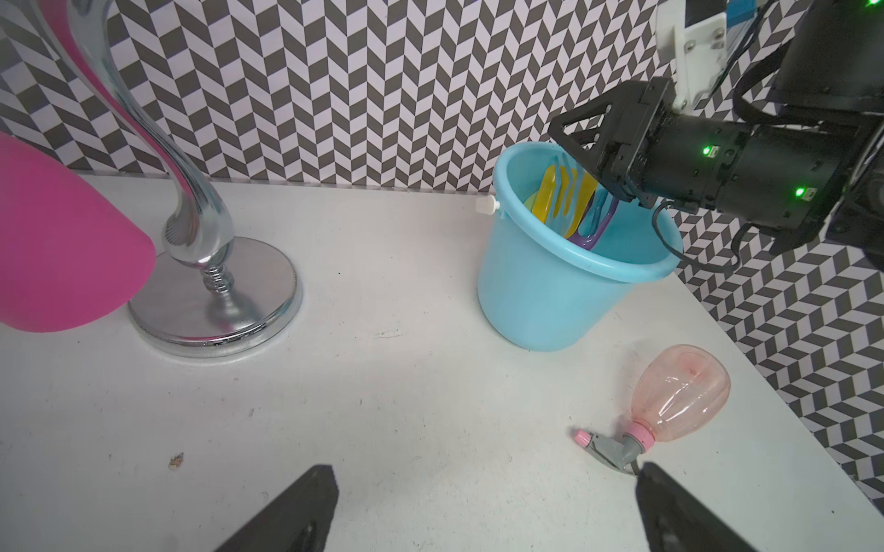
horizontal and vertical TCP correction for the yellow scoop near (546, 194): right 0.11 meters and up 0.01 meters
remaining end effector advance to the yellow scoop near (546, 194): 0.35 meters
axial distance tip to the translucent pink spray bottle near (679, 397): 0.21 meters
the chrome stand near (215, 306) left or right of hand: left
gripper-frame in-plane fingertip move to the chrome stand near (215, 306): left 0.26 meters and down 0.07 meters
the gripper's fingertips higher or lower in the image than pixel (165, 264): lower
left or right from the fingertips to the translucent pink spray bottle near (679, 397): right
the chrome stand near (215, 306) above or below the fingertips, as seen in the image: above
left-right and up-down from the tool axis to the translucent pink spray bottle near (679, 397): right 0.25 meters and down 0.18 meters
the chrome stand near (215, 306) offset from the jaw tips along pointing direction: 0.21 meters
